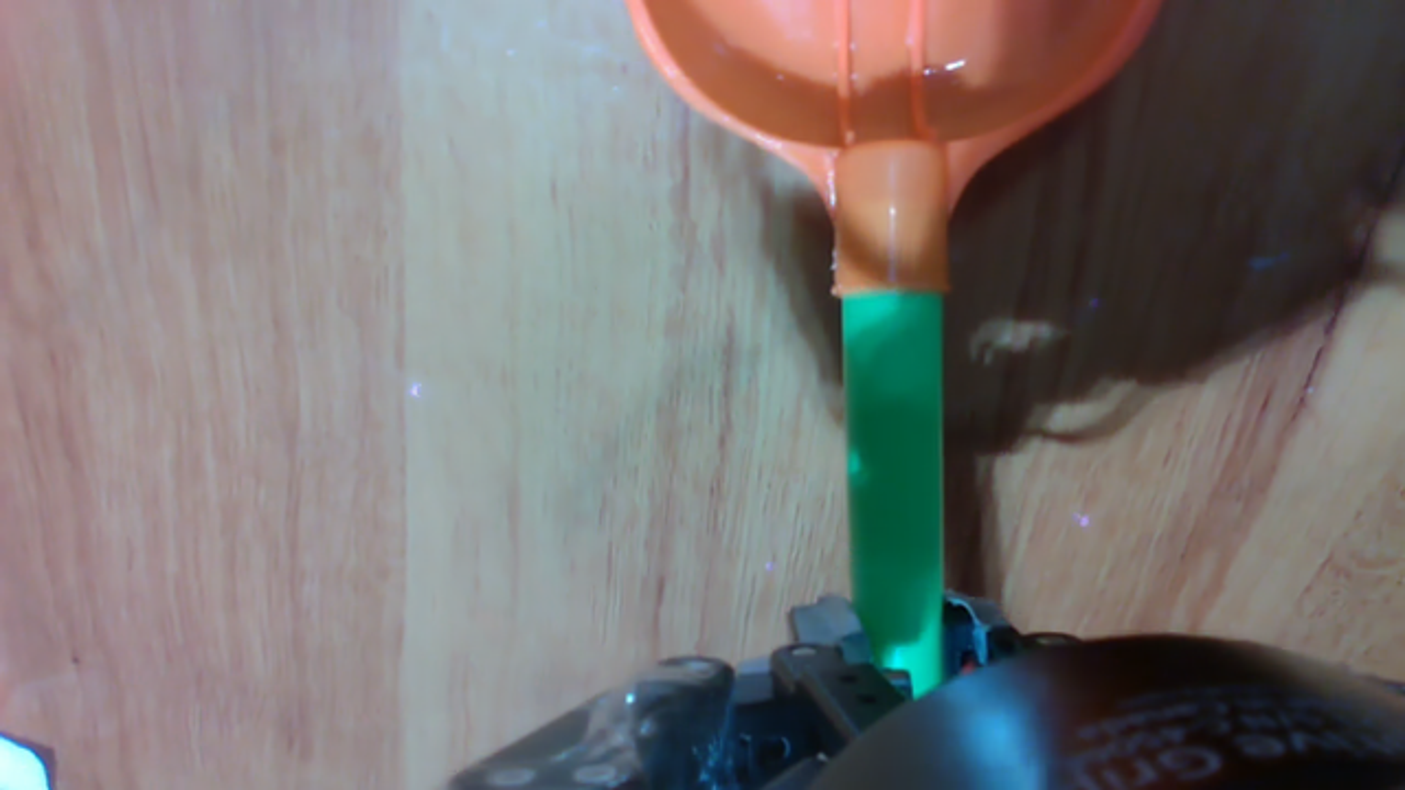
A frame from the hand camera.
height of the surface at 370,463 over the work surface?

around 0.0 centimetres

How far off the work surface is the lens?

around 23.0 centimetres

